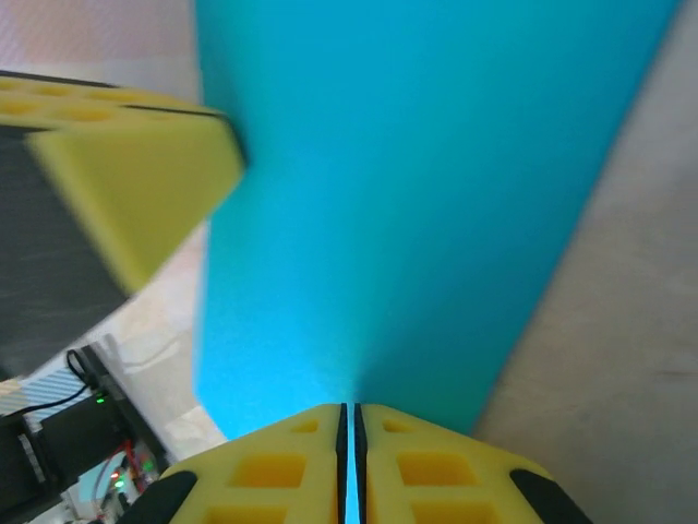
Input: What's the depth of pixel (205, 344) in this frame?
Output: about 171 mm
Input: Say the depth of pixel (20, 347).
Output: about 90 mm
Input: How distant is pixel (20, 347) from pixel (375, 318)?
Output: about 76 mm
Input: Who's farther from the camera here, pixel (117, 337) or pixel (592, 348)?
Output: pixel (117, 337)
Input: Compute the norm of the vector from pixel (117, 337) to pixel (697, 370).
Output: about 356 mm
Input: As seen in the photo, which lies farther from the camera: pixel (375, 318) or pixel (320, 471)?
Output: pixel (375, 318)
